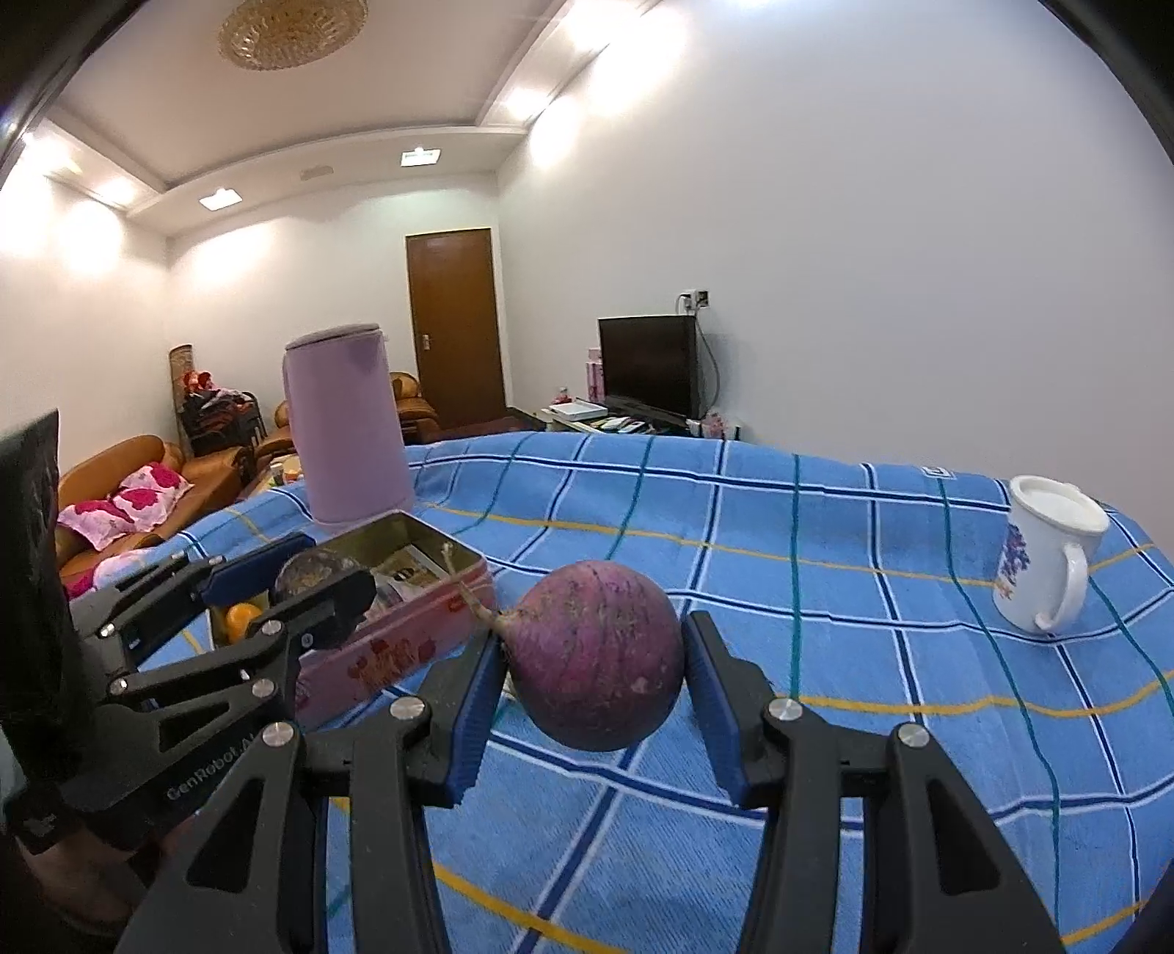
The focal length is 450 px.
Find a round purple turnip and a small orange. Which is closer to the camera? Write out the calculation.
Round purple turnip: at (593, 641), depth: about 9.6 cm
Small orange: at (234, 624), depth: about 24.5 cm
Depths: 9.6 < 24.5
Answer: round purple turnip
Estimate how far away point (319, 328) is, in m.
3.468
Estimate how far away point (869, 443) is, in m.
1.244
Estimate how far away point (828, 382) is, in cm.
132.9
